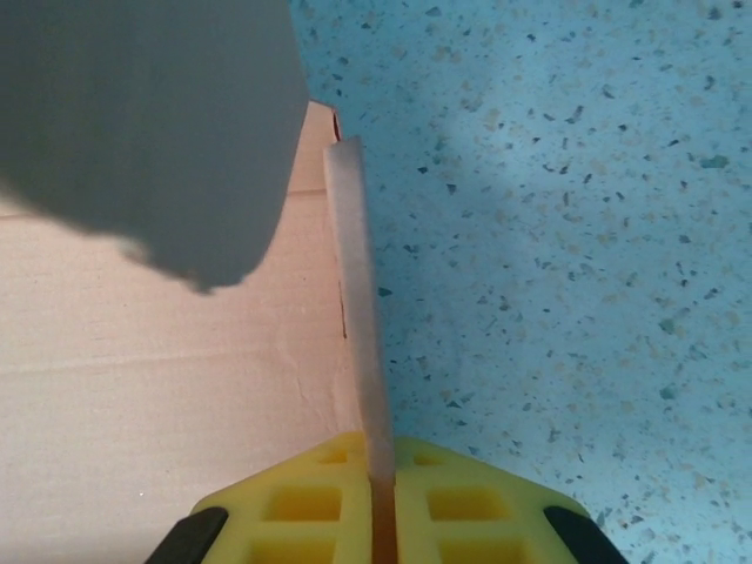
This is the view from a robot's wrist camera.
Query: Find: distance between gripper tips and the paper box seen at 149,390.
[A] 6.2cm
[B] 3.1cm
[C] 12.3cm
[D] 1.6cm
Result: A
